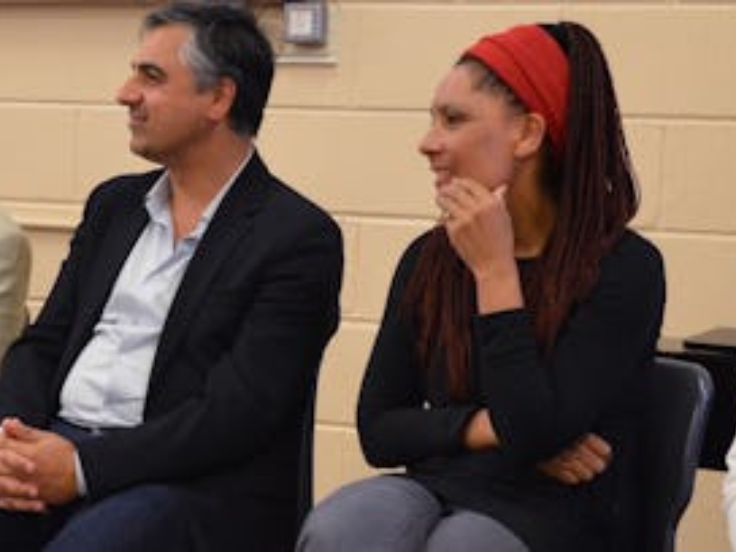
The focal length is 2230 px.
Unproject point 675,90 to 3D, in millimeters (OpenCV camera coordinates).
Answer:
(533, -323, 3932)

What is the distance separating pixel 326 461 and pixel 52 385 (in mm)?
1288

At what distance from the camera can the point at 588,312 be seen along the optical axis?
2660 mm

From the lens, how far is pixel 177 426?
9.43 feet

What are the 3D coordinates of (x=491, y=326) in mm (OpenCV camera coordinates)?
(144, 59, 2628)

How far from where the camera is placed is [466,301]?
2767mm

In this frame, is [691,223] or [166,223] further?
[691,223]

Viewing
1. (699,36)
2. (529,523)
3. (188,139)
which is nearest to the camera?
(529,523)

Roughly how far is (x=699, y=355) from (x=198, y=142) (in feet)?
2.75

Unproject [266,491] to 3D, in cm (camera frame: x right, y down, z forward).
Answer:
(-13, 28, 295)

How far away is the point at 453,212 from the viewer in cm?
270

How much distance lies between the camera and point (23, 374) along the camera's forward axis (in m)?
3.13

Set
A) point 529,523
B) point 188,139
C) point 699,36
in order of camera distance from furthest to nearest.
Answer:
point 699,36 > point 188,139 > point 529,523

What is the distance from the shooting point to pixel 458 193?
2.71 m

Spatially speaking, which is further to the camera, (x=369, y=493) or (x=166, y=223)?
(x=166, y=223)

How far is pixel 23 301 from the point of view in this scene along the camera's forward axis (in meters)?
3.34

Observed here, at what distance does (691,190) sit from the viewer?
3.96 metres

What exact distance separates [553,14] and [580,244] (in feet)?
4.46

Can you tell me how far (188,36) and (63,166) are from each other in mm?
1362

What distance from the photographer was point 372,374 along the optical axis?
2853mm

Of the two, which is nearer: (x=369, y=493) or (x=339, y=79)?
(x=369, y=493)

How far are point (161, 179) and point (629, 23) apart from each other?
114 centimetres

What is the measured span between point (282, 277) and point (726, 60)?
1266 millimetres
